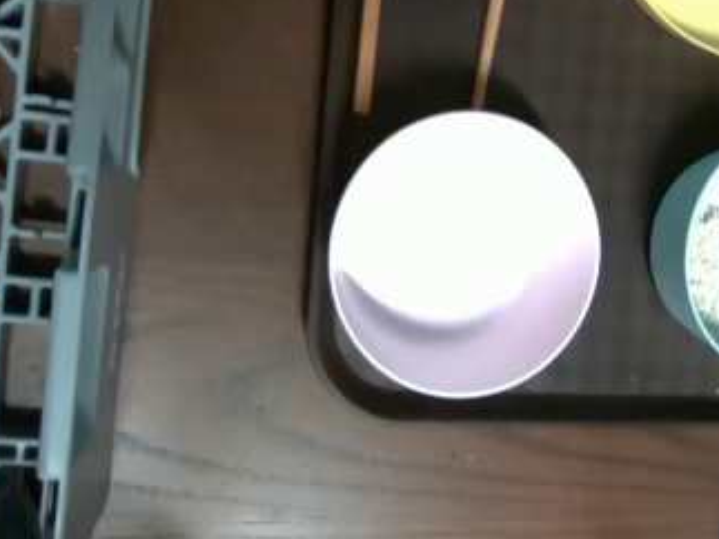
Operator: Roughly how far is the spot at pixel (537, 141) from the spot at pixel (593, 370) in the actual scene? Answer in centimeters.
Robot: Around 13.7 centimeters, point to point.
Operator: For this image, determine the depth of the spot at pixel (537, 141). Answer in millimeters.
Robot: About 302 millimeters.
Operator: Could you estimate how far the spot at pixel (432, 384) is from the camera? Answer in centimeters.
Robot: Looks like 31.0 centimeters.
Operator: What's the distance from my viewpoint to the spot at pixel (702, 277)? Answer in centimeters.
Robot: It's about 36.3 centimeters away.
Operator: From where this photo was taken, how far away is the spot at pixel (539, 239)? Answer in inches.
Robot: Approximately 13.0 inches.
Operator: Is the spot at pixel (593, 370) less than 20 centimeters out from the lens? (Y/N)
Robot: N
